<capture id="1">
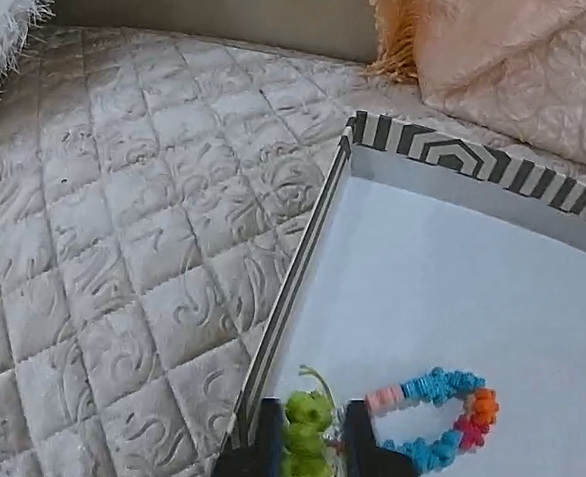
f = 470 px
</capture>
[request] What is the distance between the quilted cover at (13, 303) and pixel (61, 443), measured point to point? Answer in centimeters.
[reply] 6.8
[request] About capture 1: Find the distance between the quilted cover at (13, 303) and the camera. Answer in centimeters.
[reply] 17.7
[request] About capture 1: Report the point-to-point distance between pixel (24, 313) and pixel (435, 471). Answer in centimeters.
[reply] 17.5
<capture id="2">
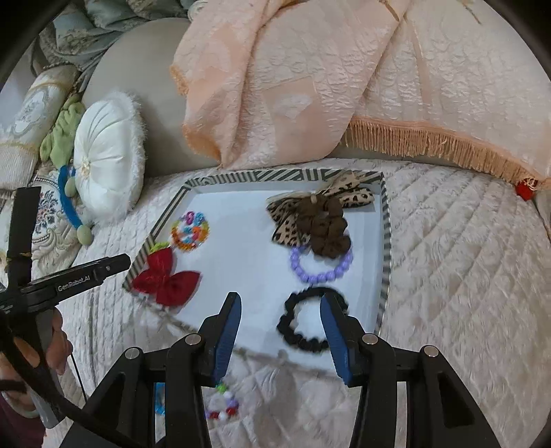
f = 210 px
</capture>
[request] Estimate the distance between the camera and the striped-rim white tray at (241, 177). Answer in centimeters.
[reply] 31.7
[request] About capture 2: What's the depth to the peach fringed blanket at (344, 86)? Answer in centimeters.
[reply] 21.0
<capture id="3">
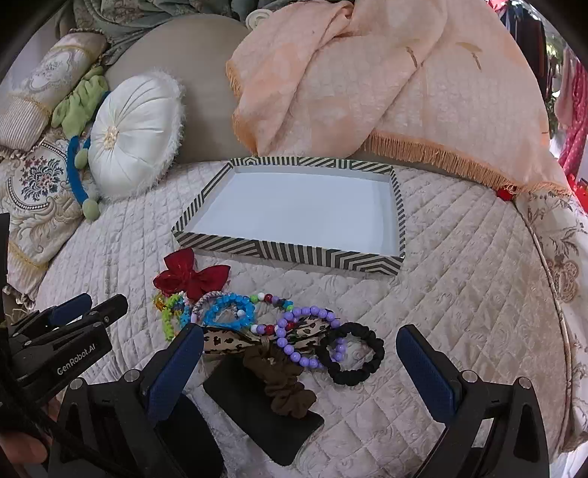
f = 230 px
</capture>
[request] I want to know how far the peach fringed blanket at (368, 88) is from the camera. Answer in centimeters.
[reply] 36.7
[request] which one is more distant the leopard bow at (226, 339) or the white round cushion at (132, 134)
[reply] white round cushion
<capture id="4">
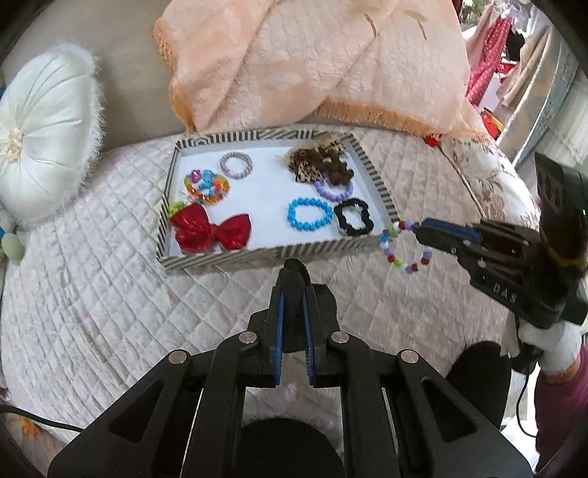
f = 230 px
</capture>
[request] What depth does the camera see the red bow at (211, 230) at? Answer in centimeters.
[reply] 27.2
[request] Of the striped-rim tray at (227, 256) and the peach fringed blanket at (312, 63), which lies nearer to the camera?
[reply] striped-rim tray
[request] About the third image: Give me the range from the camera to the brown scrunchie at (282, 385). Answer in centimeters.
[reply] 15.9
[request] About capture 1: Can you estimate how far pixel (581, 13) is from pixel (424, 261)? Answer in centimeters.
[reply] 16.5
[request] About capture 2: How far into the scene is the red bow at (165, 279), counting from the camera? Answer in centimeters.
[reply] 25.1
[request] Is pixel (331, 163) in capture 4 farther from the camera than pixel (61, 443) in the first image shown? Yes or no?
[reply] yes
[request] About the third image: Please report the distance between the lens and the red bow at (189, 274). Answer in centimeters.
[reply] 27.4
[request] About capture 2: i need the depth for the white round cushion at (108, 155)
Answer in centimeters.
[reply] 34.8
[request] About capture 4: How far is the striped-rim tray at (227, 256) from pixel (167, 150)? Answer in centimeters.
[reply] 29.4
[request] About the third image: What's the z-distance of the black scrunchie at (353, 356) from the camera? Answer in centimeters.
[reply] 20.1
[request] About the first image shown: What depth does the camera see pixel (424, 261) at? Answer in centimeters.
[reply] 18.4
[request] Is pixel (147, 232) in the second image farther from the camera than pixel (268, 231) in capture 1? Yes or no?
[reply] yes
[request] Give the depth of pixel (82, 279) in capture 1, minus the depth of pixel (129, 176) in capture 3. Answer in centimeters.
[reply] -28.0
